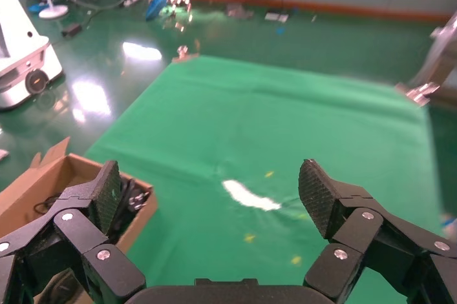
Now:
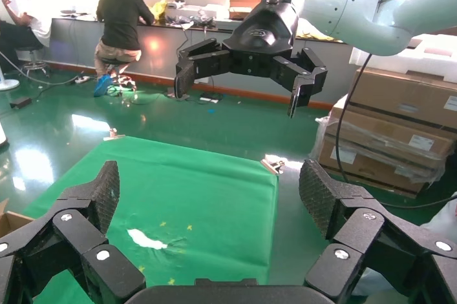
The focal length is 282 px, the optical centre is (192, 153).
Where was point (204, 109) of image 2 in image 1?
[271, 28]
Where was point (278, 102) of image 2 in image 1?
[366, 15]
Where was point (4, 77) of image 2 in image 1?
[52, 4]
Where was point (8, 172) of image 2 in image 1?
[67, 104]
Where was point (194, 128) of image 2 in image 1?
[260, 52]
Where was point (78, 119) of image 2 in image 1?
[128, 47]
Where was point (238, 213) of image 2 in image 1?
[375, 162]
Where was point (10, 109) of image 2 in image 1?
[62, 38]
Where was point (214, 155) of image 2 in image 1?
[323, 79]
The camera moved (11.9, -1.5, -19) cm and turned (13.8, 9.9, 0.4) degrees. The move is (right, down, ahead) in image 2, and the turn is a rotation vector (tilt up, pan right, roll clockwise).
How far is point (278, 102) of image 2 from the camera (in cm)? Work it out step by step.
In image 1: (366, 15)
Lens distortion: small
Corrected for the turn = (366, 15) rotated by (-13.8, -9.9, -0.4) degrees = (294, 98)
Disparity in x = 294 − 278 = 16 px
Pixels from centre = 294 − 192 = 102 px
Depth = (focal length × move right − pixels from centre × move ahead) / disparity = (282 × 11.9 − 102 × (-19)) / 16 = (3355.8 − (-1938)) / 16 = 5293.8 / 16 = 330.9 cm
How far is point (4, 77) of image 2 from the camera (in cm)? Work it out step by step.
In image 1: (52, 4)
Lens distortion: small
Corrected for the turn = (52, 4) rotated by (-13.8, -9.9, -0.4) degrees = (2, 73)
Disparity in y = 73 − 77 = -4 px, too small to triangulate
Depth ≈ 371.8 cm
